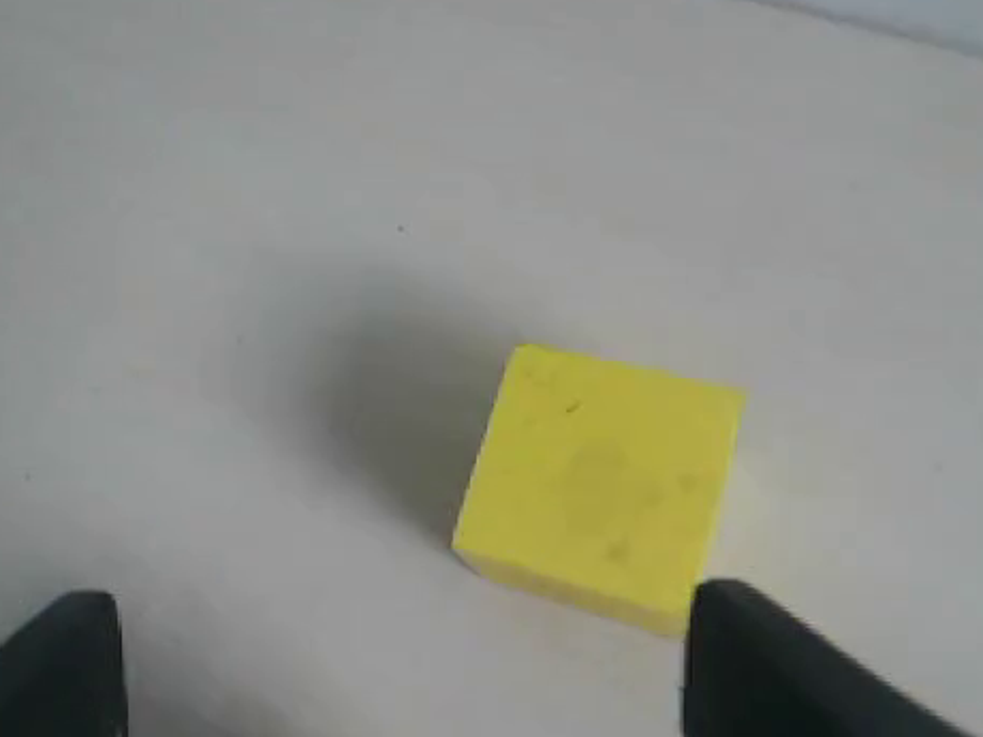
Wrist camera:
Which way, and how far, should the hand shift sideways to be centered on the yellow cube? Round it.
Right: 0.05 metres.

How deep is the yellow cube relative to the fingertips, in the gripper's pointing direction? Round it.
0.14 metres.

